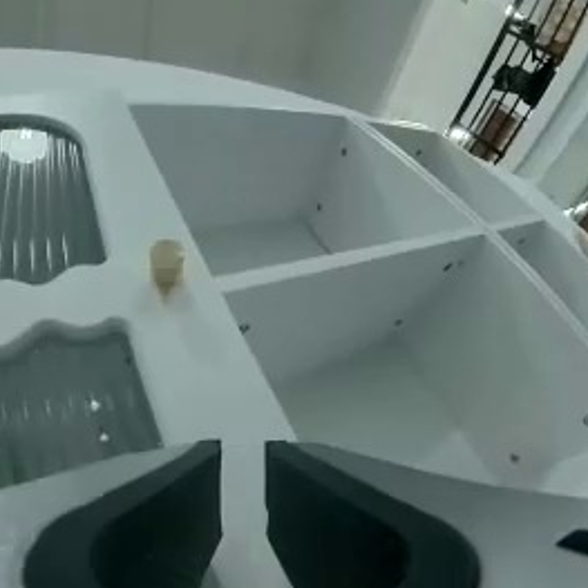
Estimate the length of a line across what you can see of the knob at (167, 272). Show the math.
Real span ≈ 3.4 cm
Edges: (167, 240), (167, 296)
Span in the image = 296 − 240 = 56 px
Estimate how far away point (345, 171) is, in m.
0.594
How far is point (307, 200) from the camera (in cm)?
67.4
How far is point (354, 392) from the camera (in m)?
0.465
